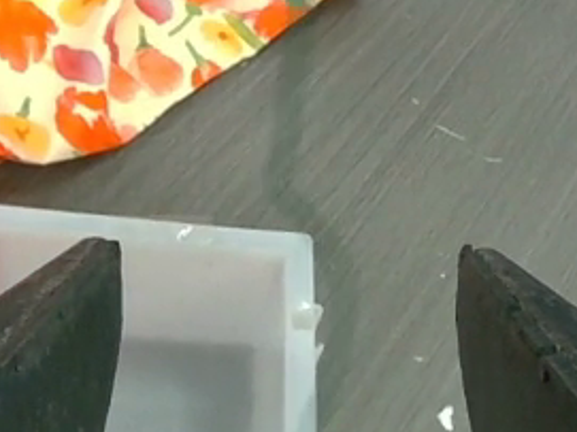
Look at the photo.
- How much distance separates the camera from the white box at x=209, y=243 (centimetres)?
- about 32.4 cm
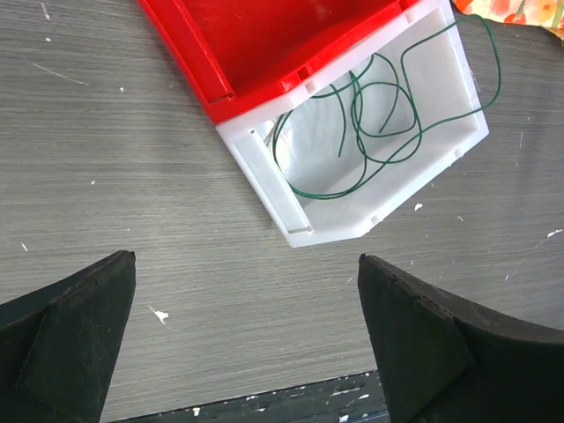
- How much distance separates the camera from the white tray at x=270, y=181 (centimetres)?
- about 29.5 cm
